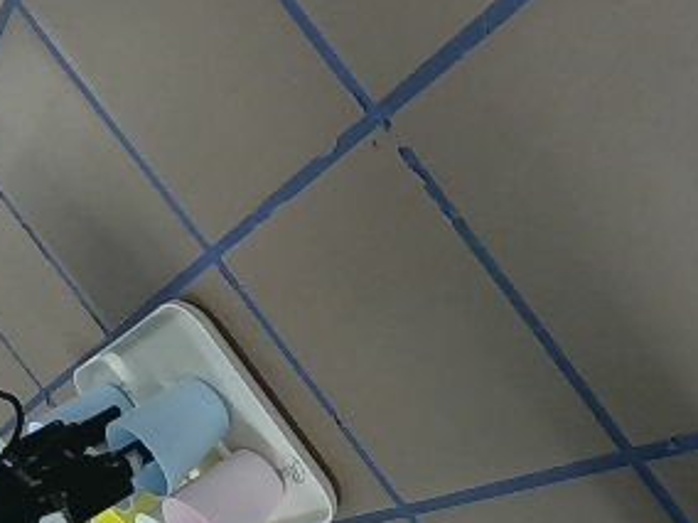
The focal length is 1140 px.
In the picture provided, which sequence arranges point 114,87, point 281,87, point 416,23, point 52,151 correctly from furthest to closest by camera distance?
point 52,151, point 114,87, point 281,87, point 416,23

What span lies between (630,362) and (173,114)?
347 millimetres

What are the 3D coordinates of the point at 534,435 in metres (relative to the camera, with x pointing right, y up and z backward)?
(0.113, -0.107, -0.707)

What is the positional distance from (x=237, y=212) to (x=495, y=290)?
212 millimetres

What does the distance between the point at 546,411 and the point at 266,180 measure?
0.229 m

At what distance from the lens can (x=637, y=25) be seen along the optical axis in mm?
509

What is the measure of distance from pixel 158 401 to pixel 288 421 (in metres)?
0.124

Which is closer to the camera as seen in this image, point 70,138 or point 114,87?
point 114,87

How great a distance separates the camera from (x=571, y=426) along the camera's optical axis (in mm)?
680

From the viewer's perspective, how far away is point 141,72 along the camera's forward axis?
0.776 meters

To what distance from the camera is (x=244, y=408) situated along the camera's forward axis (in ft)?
3.049

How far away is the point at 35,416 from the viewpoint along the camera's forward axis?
1.293 metres

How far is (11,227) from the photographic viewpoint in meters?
1.050

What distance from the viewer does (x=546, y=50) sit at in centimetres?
54.7

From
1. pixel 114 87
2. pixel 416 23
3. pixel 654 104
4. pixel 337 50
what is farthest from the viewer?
pixel 114 87

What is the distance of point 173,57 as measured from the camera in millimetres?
742

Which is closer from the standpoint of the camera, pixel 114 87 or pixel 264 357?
pixel 114 87

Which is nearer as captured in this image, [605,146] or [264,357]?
[605,146]

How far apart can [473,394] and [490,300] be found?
84 millimetres

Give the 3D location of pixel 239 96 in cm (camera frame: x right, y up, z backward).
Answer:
(-6.9, 10.3, -71.7)

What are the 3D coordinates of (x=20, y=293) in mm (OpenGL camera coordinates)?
(-329, -32, -1126)

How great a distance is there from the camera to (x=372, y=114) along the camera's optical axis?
64.8 centimetres

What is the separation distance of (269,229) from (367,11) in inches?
8.21
